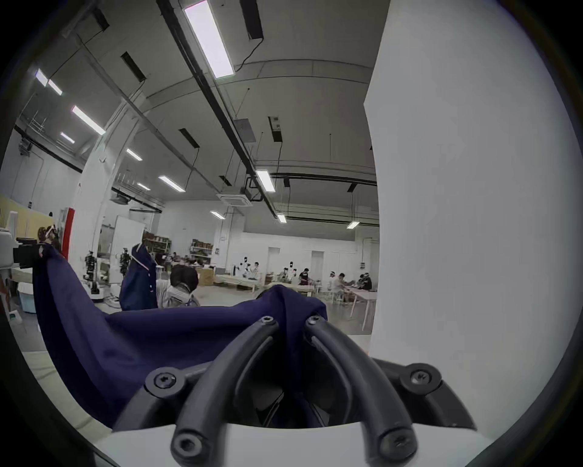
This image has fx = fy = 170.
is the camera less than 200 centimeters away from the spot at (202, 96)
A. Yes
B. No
B. No
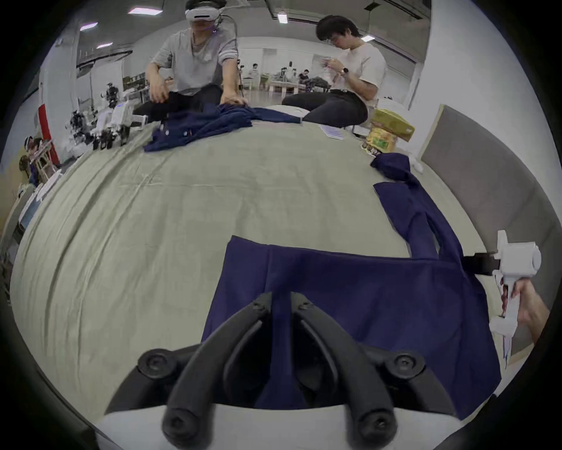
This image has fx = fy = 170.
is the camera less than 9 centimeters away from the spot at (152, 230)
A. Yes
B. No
B. No
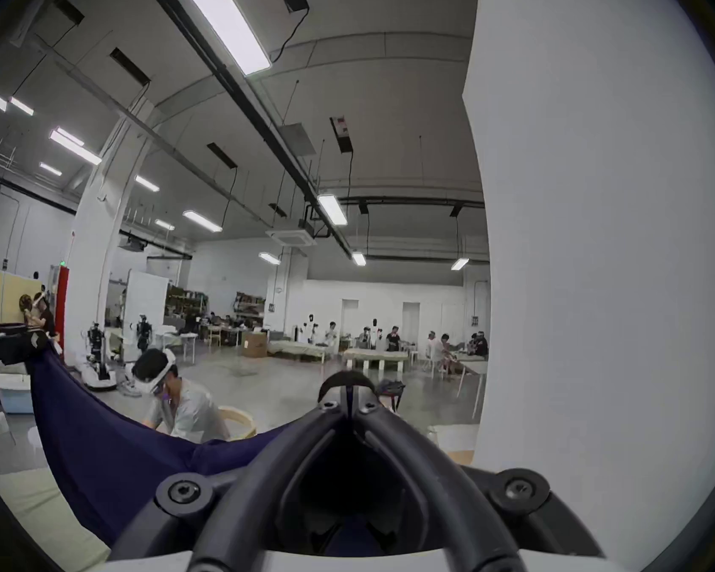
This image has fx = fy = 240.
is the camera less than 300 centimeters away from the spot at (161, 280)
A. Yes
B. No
B. No
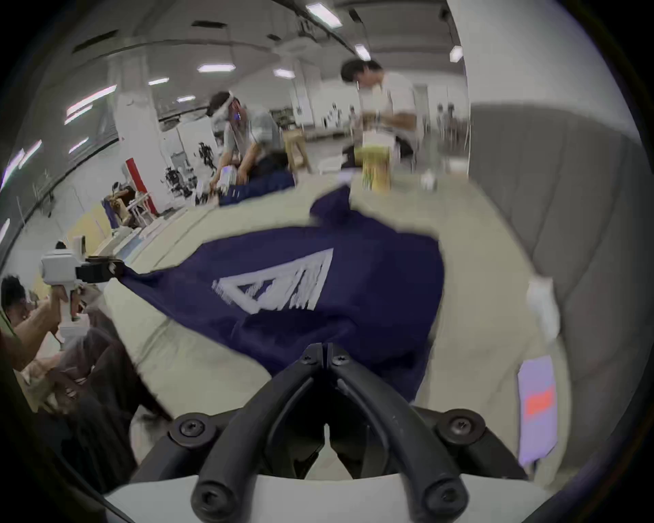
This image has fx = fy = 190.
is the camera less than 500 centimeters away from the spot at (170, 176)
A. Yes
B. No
A. Yes
